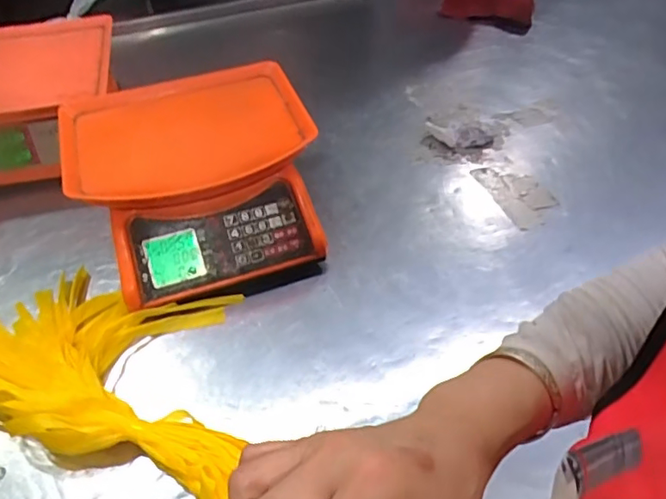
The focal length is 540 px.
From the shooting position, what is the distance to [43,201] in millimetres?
777

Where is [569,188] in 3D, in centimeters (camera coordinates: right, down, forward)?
(32.2, -8.3, 73.6)

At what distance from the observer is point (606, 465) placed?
24.2cm

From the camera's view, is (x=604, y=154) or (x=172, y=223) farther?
(x=604, y=154)

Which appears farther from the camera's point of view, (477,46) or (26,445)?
(477,46)

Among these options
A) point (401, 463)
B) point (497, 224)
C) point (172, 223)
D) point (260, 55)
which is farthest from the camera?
point (260, 55)

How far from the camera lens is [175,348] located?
1.972ft

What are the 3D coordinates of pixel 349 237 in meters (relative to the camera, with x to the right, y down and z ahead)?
(0.021, -0.015, 0.692)

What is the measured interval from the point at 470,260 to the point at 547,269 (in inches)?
3.63

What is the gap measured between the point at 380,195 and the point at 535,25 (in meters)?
0.52

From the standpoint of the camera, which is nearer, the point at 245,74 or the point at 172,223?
the point at 172,223

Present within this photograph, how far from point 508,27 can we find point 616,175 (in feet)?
1.30

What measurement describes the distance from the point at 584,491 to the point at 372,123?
2.202 ft

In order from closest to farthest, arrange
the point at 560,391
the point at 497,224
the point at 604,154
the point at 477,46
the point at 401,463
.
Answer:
the point at 401,463 → the point at 560,391 → the point at 497,224 → the point at 604,154 → the point at 477,46

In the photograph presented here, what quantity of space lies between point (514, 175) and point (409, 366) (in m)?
0.33

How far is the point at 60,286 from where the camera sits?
64.3 cm

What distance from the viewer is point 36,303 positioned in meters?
0.64

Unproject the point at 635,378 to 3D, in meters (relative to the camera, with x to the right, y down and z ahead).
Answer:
(0.161, 0.068, 0.288)

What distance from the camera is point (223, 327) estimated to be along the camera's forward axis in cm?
60.7

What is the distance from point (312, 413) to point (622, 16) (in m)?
0.98

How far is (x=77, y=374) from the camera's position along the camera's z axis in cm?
51.7

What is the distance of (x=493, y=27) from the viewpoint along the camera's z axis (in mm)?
1011

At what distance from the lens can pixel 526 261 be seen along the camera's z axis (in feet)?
2.16
